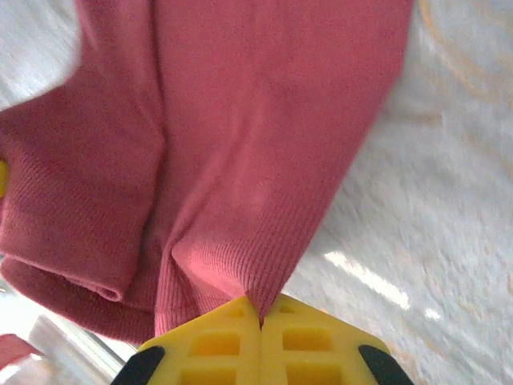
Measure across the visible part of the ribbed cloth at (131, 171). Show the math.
True size ≈ 15.5 cm
Edges: (10, 171), (345, 171)
Apparent size = 345 − 10 = 335 px
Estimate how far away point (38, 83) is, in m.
0.235
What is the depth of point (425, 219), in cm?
14.5
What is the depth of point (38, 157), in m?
0.153
